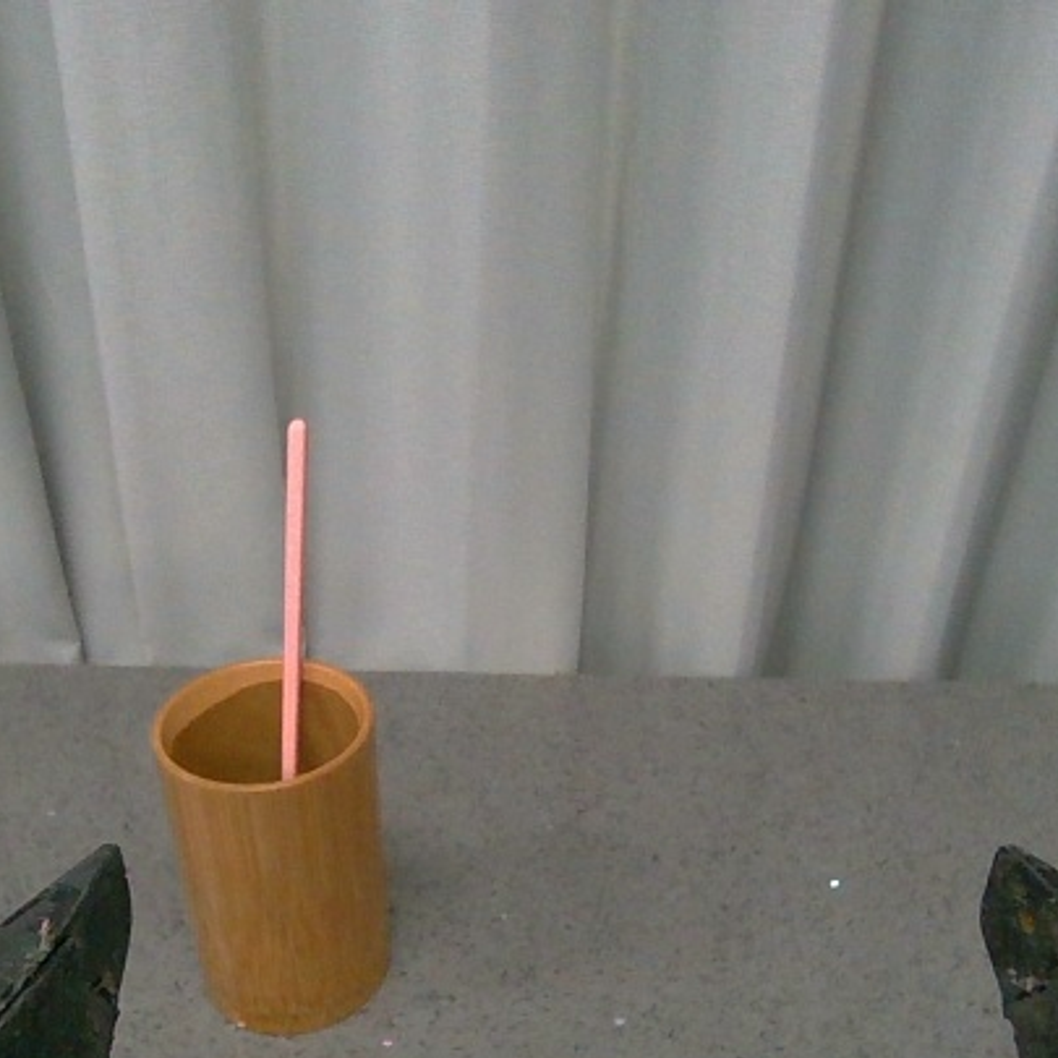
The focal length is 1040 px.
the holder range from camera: 364 mm
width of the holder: 72 mm
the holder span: 151 mm
